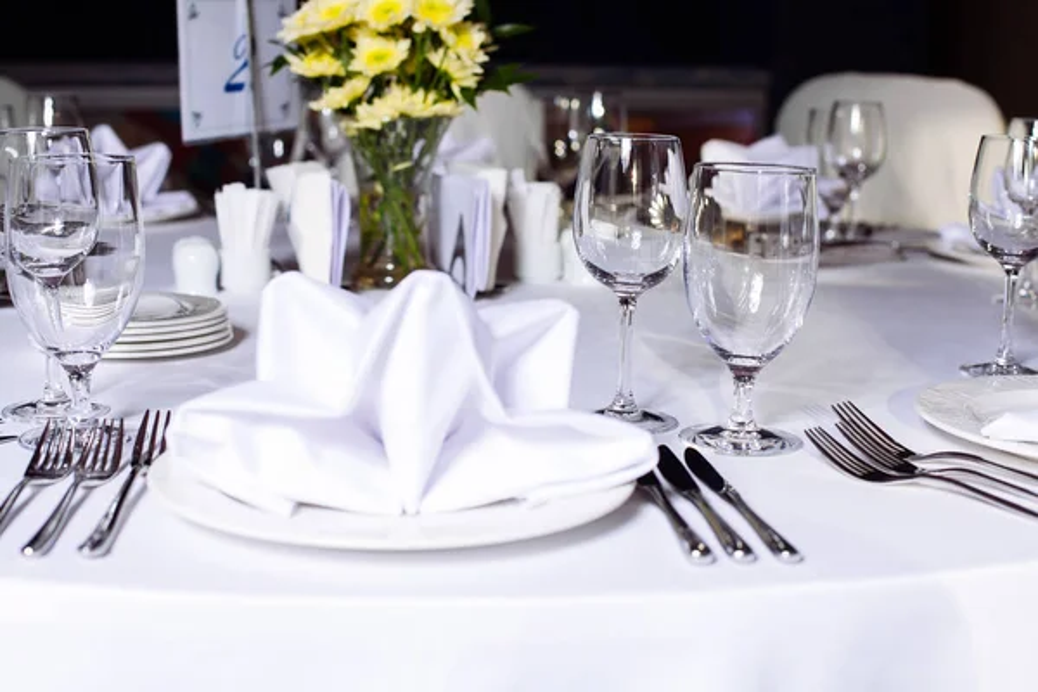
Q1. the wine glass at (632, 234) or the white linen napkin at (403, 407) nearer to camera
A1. the white linen napkin

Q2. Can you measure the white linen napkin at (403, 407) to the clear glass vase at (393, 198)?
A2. around 2.5 feet

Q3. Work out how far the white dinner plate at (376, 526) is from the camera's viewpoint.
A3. around 4.1 feet

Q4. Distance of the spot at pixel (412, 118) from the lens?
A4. around 6.5 feet

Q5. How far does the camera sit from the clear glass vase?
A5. around 6.6 feet

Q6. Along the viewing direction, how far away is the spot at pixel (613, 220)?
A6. around 4.9 feet

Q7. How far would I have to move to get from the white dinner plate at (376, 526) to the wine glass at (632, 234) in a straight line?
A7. around 1.2 feet

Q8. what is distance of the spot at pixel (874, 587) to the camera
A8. around 4.0 feet

